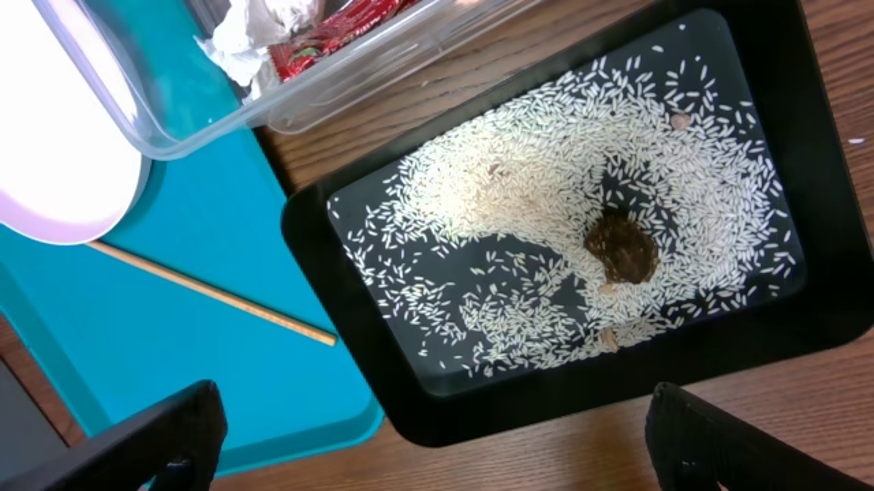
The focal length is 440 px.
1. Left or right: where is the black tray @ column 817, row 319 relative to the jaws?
right
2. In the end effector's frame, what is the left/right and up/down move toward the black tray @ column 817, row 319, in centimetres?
right 21.1 cm / down 6.8 cm
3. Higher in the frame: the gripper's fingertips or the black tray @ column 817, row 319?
the black tray @ column 817, row 319
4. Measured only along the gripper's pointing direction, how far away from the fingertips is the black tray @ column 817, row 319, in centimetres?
13.3 cm
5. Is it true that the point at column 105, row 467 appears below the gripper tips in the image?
yes
